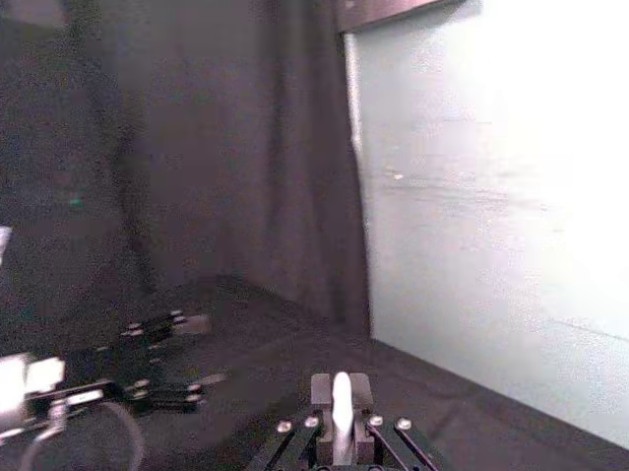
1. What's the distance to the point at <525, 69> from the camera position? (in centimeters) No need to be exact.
61 centimeters
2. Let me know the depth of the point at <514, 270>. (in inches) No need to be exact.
28 inches
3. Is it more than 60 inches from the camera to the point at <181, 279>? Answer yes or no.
no
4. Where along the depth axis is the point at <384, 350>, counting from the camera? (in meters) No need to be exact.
0.54 meters
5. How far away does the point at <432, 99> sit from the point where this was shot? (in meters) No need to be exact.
0.74 meters
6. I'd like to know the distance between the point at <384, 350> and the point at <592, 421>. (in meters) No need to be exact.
0.43 meters
